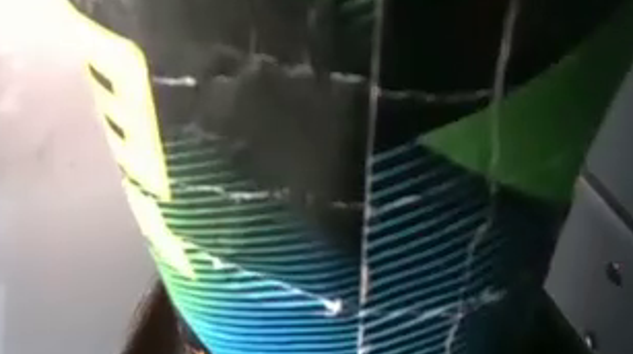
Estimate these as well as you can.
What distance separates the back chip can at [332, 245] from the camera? 2.2in.
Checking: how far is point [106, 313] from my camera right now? 7.9in.
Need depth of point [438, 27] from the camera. 1.8in.
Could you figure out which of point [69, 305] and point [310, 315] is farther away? Point [69, 305].
